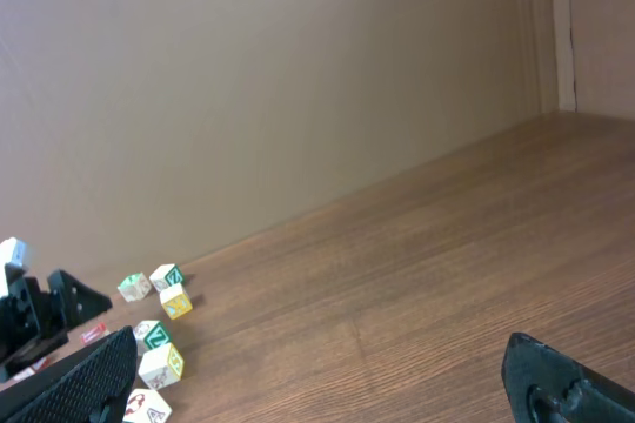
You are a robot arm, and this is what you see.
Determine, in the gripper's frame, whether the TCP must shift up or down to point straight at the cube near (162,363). down
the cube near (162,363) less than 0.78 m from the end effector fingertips yes
